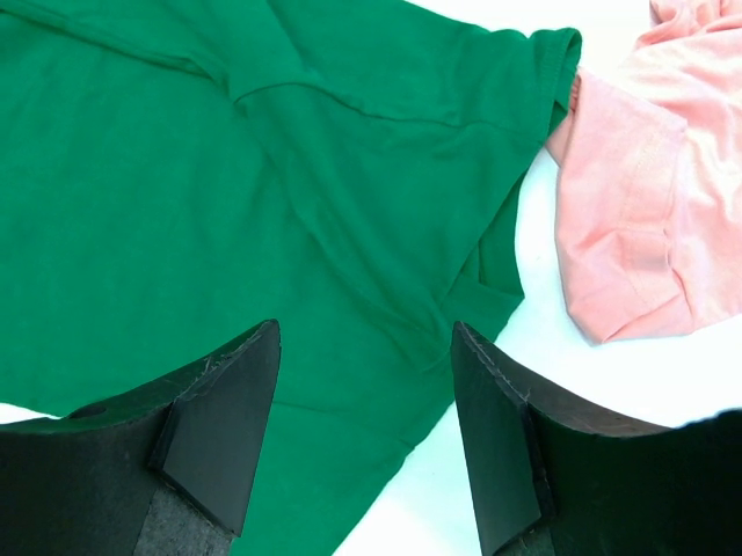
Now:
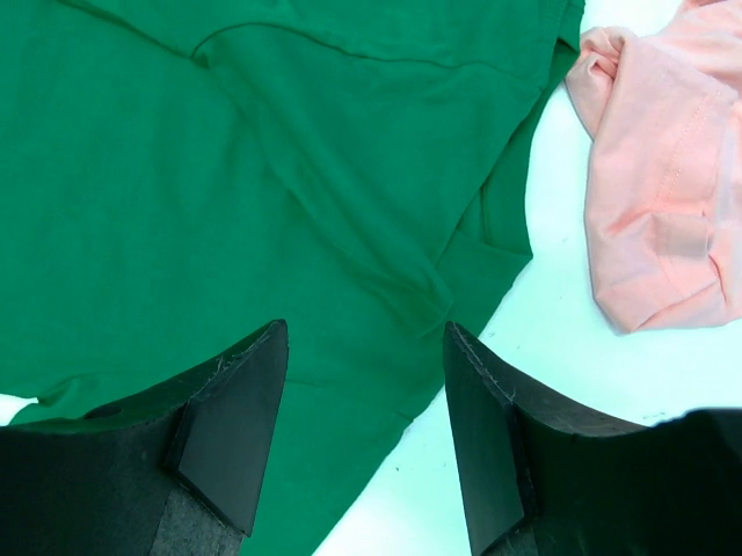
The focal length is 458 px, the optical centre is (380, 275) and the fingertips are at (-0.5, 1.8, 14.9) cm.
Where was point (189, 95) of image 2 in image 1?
[224, 143]
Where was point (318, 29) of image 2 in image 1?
[342, 92]
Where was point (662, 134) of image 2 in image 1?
[622, 160]
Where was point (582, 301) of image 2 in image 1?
[558, 317]
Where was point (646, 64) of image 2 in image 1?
[602, 98]
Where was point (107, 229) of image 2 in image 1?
[140, 263]
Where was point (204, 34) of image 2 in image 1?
[248, 88]
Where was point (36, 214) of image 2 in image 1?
[77, 248]
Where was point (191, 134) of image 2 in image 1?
[223, 179]
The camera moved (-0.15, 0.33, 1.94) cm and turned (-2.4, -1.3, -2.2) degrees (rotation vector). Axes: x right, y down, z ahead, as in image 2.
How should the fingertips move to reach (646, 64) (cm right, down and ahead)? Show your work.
Match in image 1: (602, 98)
Lens distortion: small
Corrected for the turn = (602, 98) rotated by (2.4, 1.3, 2.2) degrees = (626, 83)
Shift in x = 626 - 646 = -20 px
Pixels from centre = 626 - 380 = 246 px
Depth = (focal length * move right - pixels from centre * move ahead) / shift = (458 * (-0.15) - 246 * 1.94) / (-20) = (-68.7 - 477.24) / (-20) = -545.94 / (-20) = 27.3 cm
Right of the camera: about 16.1 cm
Down from the camera: about -12.8 cm
Offset = (right, down, depth) - fingertips = (16.1, -12.8, 27.3) - (-0.5, 1.8, 14.9) = (16.6, -14.6, 12.4) cm
Between the fingers? no
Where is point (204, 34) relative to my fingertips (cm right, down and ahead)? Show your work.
Match in image 1: (248, 88)
Lens distortion: too large to triangulate
Depth: about 24.2 cm
Right of the camera: about -9.4 cm
Down from the camera: about -12.9 cm
Offset = (right, down, depth) - fingertips = (-9.4, -12.9, 24.2) - (-0.5, 1.8, 14.9) = (-8.9, -14.7, 9.3) cm
Between the fingers? no
